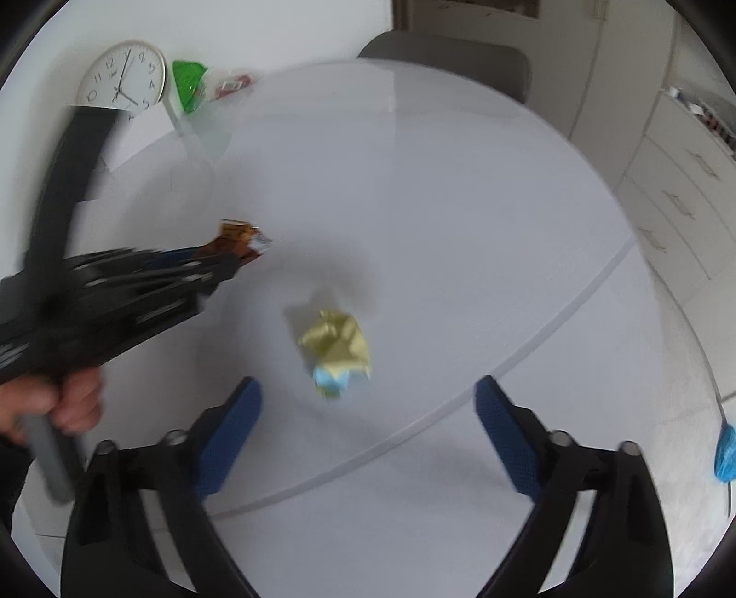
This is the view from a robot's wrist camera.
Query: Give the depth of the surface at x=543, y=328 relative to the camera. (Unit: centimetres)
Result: 18.1 centimeters
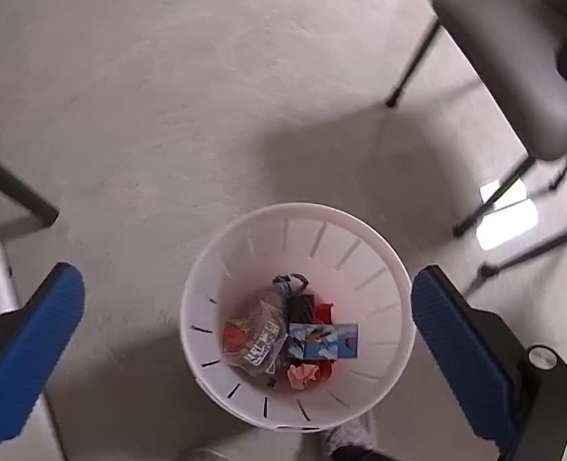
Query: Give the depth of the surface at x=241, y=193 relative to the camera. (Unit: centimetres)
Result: 104.4 centimeters
